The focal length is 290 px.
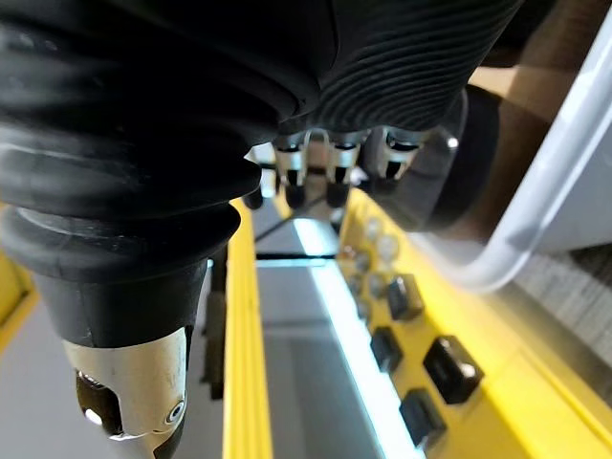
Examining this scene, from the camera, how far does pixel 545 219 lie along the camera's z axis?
21.6 centimetres

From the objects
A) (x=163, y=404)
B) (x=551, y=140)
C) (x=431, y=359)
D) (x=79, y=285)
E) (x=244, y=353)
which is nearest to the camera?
(x=79, y=285)

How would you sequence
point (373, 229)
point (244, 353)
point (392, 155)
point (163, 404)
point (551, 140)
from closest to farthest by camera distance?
point (163, 404), point (392, 155), point (551, 140), point (244, 353), point (373, 229)

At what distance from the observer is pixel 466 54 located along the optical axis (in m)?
0.067

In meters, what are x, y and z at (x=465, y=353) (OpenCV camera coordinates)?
(0.337, 0.227, 0.596)

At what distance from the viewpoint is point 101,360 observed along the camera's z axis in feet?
0.208

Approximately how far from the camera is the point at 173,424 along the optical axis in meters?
0.083

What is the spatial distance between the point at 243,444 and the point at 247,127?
0.369m

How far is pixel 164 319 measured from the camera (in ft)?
0.216

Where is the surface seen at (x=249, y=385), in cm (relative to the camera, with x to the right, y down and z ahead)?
(-6.7, 19.2, 39.0)

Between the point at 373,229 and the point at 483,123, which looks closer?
the point at 483,123

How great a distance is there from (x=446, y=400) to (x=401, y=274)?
298 millimetres

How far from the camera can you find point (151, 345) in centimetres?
6.7

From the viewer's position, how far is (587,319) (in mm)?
571

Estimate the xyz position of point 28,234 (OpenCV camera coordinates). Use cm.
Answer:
(-4.9, -0.1, 5.2)

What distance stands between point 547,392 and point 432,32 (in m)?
0.589

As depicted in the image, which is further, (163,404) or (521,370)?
(521,370)

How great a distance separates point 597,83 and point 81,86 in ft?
0.807

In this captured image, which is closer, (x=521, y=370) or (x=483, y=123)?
(x=483, y=123)

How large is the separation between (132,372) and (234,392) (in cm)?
34.4

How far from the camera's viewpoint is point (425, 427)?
0.665m

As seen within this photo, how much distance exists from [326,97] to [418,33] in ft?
0.088

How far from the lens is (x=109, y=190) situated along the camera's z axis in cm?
4.8
